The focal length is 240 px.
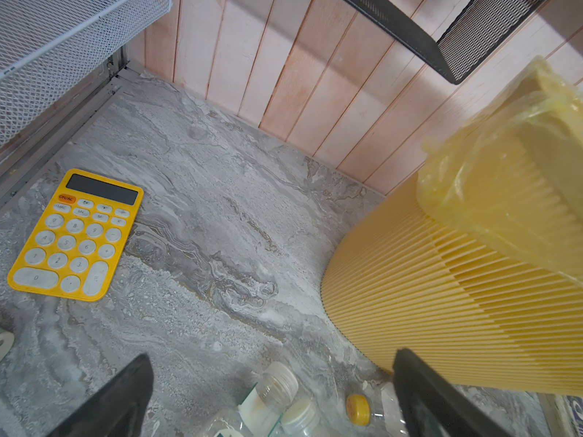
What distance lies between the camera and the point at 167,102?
1.381 ft

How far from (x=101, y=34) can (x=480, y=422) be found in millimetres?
329

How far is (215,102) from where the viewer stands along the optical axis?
19.65 inches

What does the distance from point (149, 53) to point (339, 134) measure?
1.289 feet

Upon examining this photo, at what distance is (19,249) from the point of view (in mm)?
236

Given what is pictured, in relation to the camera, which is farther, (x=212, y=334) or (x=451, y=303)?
(x=212, y=334)

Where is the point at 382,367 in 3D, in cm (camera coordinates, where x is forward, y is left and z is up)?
(36.3, -13.1, -20.4)

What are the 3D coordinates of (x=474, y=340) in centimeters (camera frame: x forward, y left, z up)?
(23.6, -16.7, -10.5)

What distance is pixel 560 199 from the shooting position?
15.4 centimetres

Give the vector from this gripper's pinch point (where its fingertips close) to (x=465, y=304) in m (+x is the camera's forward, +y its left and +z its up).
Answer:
(0.128, -0.156, -0.016)

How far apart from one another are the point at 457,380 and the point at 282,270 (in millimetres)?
242

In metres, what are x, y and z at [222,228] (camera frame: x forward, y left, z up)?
(0.358, 0.103, -0.015)

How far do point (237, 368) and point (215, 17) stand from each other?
0.488m

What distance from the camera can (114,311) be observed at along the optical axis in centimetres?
25.1

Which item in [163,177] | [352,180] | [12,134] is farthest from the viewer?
[352,180]

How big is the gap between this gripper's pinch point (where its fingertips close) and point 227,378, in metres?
0.227

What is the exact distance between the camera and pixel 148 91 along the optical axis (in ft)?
1.358

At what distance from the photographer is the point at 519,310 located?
19.6cm

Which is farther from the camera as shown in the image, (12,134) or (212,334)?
(212,334)

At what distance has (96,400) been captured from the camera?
0.210ft

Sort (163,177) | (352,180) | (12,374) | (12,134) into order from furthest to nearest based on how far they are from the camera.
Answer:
1. (352,180)
2. (163,177)
3. (12,374)
4. (12,134)

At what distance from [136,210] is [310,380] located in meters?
0.303

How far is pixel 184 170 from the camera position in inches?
14.70

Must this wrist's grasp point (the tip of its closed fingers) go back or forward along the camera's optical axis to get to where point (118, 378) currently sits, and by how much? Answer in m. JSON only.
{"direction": "back", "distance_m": 0.020}

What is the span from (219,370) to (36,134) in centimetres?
37.0

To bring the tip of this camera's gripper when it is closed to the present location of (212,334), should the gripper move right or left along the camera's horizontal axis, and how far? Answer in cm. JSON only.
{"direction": "left", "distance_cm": 8.8}

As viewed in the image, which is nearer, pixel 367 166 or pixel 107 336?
pixel 107 336
